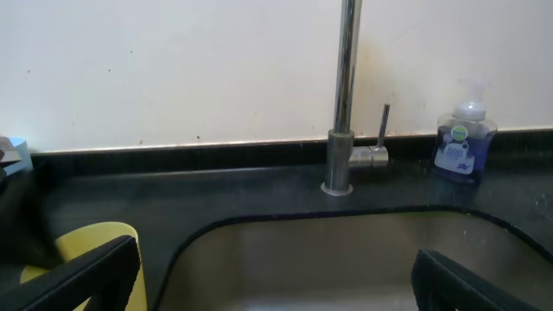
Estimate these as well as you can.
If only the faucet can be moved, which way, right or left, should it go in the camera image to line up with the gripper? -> left
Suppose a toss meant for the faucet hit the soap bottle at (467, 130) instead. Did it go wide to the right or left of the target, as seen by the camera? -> right
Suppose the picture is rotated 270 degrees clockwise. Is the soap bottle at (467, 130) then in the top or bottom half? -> top
